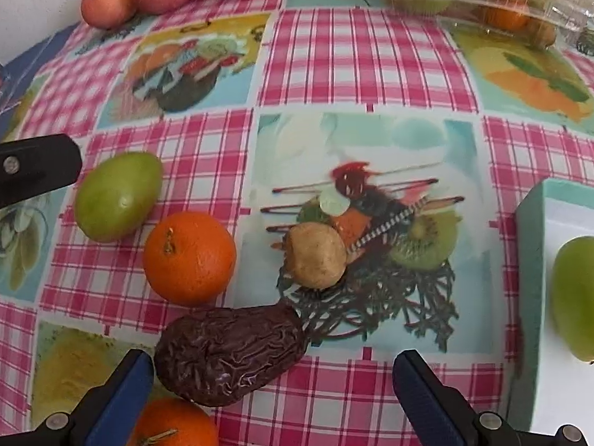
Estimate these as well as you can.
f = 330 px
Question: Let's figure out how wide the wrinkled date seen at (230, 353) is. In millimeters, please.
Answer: 34

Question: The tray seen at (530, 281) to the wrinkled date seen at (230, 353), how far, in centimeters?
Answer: 11.6

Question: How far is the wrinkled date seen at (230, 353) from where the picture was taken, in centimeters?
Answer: 10.6

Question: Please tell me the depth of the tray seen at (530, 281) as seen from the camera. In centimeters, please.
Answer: 9.6

